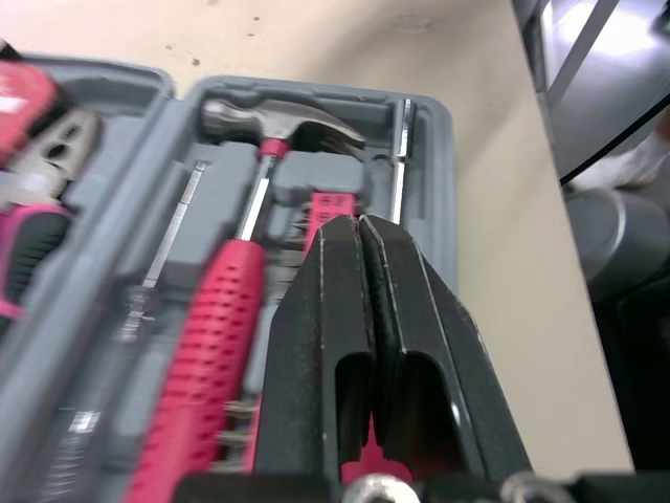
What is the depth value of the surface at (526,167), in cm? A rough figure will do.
around 20 cm

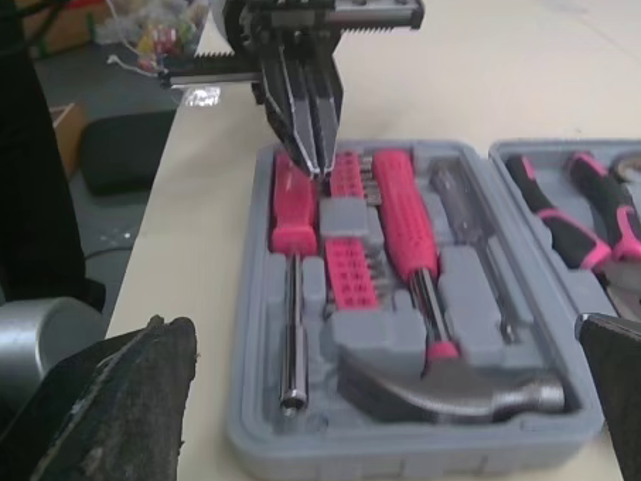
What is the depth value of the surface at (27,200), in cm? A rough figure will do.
around 82 cm

